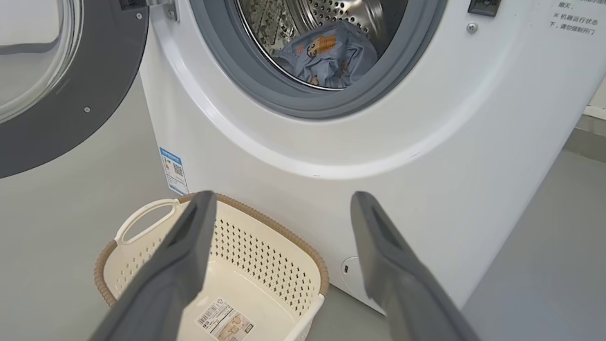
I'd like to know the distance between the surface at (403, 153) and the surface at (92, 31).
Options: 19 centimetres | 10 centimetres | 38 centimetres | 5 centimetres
38 centimetres
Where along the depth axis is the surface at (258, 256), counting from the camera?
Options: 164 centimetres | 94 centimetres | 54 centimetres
54 centimetres
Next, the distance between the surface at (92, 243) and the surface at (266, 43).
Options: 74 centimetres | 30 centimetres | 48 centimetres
48 centimetres
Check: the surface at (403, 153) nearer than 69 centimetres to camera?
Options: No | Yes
Yes
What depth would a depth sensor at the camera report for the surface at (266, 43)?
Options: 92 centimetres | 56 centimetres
56 centimetres
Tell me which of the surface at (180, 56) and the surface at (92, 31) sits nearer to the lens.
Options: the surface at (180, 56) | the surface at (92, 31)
the surface at (92, 31)
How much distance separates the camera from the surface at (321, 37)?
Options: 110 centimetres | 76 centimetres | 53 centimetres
53 centimetres
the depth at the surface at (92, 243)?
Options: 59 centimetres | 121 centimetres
59 centimetres
